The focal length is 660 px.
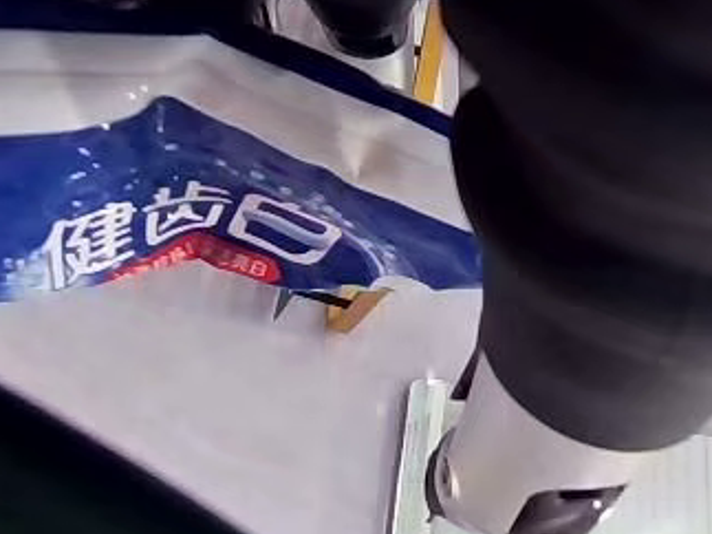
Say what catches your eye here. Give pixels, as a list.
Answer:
- tube (73, 237)

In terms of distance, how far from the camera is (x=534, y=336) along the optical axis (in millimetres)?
94

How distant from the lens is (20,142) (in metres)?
0.102

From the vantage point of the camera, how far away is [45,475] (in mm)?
65

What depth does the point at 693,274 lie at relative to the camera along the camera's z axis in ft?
0.242

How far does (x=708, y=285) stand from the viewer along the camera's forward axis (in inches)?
2.93

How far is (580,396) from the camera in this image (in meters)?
0.098

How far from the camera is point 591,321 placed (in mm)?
82

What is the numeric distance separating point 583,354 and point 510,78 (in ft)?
0.139

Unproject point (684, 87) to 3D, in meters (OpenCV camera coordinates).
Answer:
(0.029, -0.016, 0.057)

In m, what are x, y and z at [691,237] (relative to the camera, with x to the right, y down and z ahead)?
(0.037, -0.003, 0.070)

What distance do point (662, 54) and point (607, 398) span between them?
5.7 cm

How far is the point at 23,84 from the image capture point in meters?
0.097
